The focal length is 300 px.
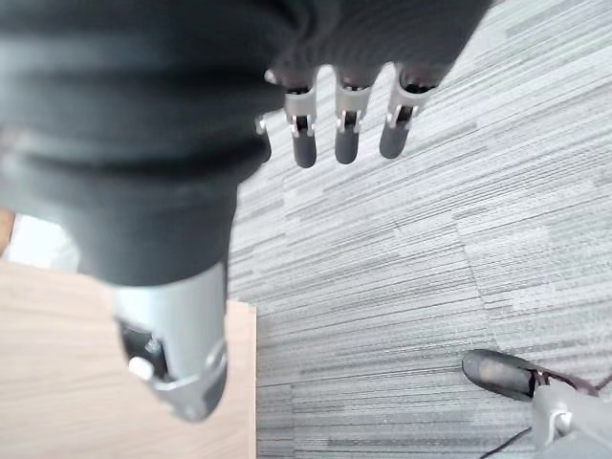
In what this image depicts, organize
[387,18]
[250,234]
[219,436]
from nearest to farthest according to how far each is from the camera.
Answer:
[387,18], [219,436], [250,234]

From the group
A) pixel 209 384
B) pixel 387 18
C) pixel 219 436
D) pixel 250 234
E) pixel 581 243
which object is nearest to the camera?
pixel 387 18

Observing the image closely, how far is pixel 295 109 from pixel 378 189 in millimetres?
612

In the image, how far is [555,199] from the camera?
524mm

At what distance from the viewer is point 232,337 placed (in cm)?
68.9

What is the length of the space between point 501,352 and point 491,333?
0.032m

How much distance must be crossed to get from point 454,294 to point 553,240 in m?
0.177

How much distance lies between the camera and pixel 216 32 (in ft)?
0.150

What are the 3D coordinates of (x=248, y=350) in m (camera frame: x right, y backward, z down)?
(-0.103, -0.717, 0.253)

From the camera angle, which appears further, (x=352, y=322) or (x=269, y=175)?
(x=269, y=175)

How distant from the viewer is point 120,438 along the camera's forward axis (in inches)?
16.84

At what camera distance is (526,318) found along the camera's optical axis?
494 mm

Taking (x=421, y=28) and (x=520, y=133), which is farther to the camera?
(x=520, y=133)

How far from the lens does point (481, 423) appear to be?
0.482 meters

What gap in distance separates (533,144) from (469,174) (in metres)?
0.113

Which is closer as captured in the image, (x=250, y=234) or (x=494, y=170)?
(x=494, y=170)

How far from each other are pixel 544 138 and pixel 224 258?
71.8cm

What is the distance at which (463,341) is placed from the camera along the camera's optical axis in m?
0.530

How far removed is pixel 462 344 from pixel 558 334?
0.448 ft

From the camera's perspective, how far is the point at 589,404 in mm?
291

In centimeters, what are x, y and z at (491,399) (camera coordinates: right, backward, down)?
(32.1, -48.5, 24.9)

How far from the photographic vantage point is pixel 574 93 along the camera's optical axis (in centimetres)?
55.9

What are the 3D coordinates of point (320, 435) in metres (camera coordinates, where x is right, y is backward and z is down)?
(0.058, -0.602, 0.380)
